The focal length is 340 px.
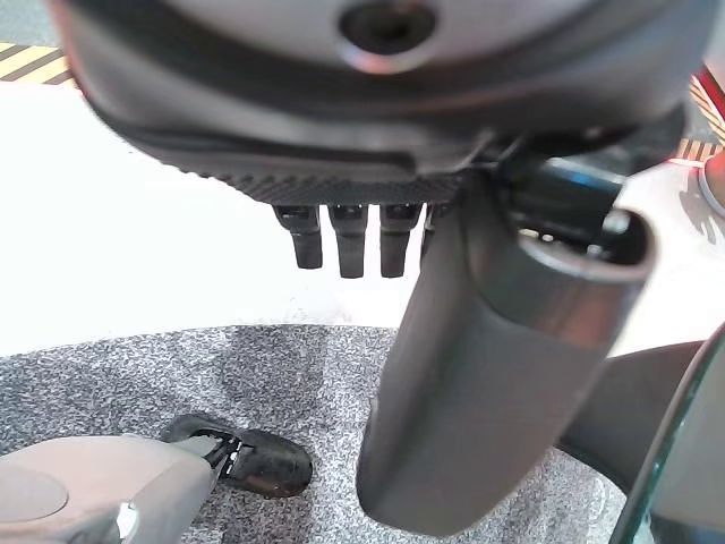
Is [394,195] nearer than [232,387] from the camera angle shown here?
Yes

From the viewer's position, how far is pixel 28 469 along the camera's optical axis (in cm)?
18.3

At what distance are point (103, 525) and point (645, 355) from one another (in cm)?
51.8

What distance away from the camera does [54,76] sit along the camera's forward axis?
51.7cm

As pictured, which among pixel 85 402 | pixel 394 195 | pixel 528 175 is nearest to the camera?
pixel 528 175

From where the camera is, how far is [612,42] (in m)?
0.040

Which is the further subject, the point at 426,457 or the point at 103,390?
the point at 103,390

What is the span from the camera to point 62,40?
0.143 feet

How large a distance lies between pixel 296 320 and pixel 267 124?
1.613ft

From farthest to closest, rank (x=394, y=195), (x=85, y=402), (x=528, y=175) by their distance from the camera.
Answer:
1. (x=85, y=402)
2. (x=394, y=195)
3. (x=528, y=175)

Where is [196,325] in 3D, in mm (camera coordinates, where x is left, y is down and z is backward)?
(257, 57, -481)

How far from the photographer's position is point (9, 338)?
0.419m

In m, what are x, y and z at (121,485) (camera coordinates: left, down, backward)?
(0.155, 0.121, -0.204)

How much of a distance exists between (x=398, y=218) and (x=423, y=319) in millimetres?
98

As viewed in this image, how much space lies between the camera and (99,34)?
0.041 metres

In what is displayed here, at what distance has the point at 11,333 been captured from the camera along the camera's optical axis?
421mm

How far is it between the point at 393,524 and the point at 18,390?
0.552 m

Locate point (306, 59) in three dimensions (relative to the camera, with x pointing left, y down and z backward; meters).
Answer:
(0.009, -0.029, -0.044)

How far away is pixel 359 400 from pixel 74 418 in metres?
0.362

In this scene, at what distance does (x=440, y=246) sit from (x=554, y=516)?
0.721m

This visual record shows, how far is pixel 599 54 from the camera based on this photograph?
41mm

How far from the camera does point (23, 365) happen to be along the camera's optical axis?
1.368 feet

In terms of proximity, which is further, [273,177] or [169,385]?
[169,385]
